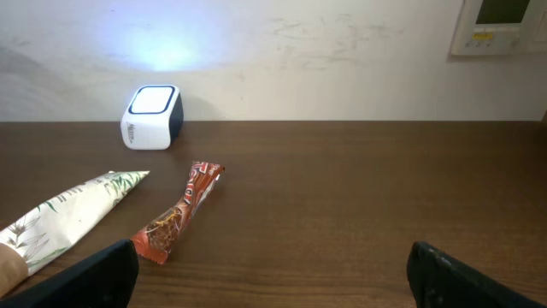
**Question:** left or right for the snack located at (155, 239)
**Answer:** left

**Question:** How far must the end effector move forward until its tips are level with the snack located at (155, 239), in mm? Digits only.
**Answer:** 166

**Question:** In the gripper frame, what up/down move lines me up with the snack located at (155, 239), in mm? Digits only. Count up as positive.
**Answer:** -143

